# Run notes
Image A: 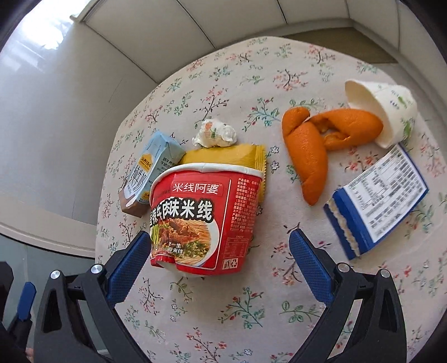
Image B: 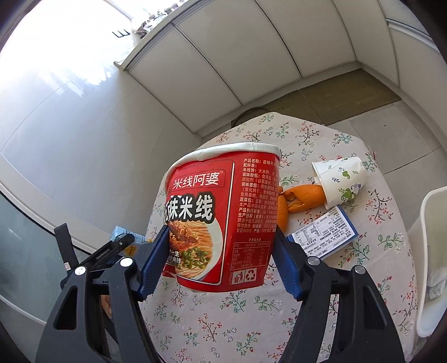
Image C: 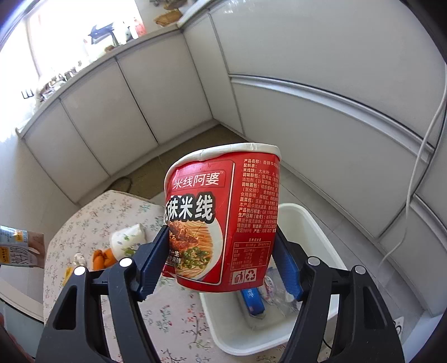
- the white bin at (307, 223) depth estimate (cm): 27
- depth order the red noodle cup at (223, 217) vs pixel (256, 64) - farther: pixel (256, 64)
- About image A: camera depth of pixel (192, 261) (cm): 11
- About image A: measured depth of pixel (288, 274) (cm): 13
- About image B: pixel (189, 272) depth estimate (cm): 9
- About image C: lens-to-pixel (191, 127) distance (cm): 108
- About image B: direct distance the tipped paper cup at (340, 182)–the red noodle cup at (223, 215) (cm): 20
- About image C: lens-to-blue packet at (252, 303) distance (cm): 34
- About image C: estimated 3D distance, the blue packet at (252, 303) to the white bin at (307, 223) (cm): 24
